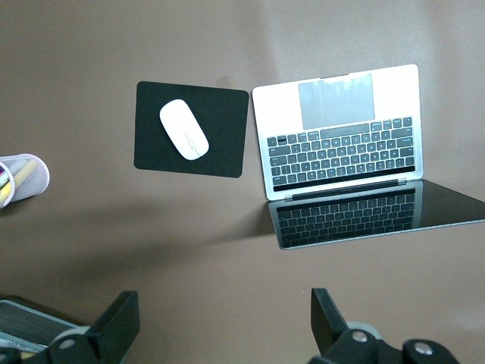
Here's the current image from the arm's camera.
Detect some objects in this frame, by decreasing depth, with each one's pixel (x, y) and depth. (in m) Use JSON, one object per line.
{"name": "silver laptop", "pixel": [316, 136], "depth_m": 0.543}
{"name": "black mouse pad", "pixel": [221, 114], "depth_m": 0.543}
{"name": "yellow highlighter", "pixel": [31, 165], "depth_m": 0.528}
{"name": "white computer mouse", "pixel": [176, 116], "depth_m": 0.524}
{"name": "white mesh pen holder", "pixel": [22, 176], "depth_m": 0.499}

